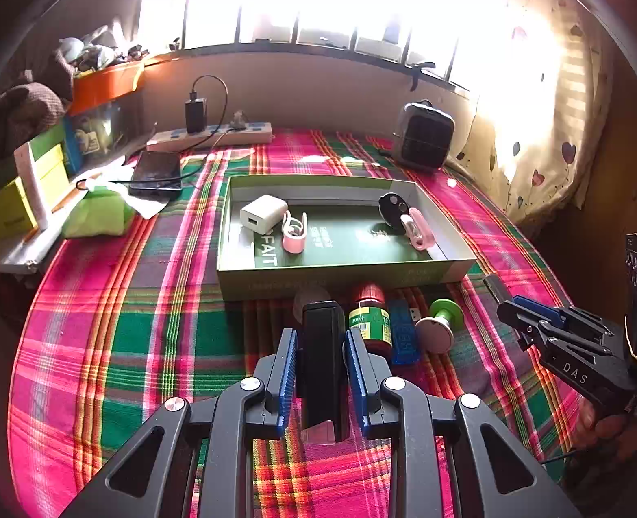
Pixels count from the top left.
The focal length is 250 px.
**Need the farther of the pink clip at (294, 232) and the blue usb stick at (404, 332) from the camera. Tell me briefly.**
I think the pink clip.

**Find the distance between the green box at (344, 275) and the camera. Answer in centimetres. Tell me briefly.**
I'd estimate 18.7 centimeters.

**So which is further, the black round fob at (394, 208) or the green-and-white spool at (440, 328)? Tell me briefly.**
It's the black round fob.

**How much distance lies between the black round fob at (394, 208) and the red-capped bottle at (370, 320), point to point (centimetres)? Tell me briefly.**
Straight line: 16.9 centimeters.

